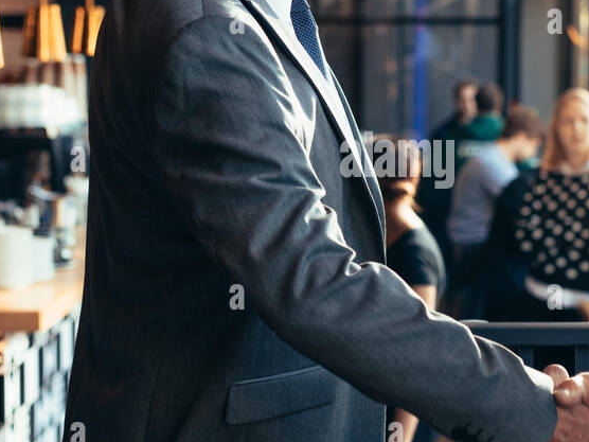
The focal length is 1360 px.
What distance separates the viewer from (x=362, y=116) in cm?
1223

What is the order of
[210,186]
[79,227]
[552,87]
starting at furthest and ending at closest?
[552,87], [79,227], [210,186]

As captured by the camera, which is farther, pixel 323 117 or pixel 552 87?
pixel 552 87

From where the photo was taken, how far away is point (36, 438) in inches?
160

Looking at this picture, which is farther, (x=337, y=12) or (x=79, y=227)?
(x=337, y=12)

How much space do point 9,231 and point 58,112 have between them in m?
4.97

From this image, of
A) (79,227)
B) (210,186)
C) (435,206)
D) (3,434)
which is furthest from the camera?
(435,206)

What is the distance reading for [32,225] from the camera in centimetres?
515

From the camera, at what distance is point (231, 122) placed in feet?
5.21

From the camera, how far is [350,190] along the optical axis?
1783 millimetres

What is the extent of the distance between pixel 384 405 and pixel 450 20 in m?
10.5

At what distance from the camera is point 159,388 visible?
66.5 inches

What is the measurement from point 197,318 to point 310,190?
21 centimetres

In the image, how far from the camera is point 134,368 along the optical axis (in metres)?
1.70

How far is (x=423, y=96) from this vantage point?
39.9 ft

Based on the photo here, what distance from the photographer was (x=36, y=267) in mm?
4193

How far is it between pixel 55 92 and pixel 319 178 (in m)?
7.33

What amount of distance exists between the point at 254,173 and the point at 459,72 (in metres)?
10.7

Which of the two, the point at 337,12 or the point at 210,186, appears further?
the point at 337,12

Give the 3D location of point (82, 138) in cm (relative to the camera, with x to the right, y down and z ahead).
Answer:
(-145, -57, 952)

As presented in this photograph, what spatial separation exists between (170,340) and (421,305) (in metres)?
0.31

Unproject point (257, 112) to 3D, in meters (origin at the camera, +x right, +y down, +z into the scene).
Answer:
(-0.04, -0.13, 1.59)

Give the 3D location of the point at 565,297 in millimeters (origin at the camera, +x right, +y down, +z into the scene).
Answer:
(1030, 291, 5139)
